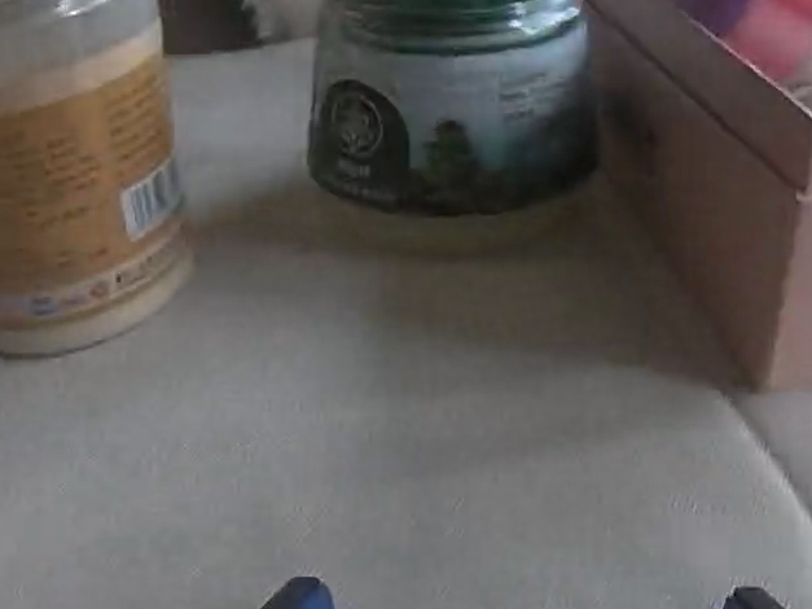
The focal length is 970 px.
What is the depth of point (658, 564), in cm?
18.8
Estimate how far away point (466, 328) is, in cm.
24.9
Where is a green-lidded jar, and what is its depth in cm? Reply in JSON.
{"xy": [451, 65], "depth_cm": 23.8}
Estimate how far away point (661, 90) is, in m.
0.255
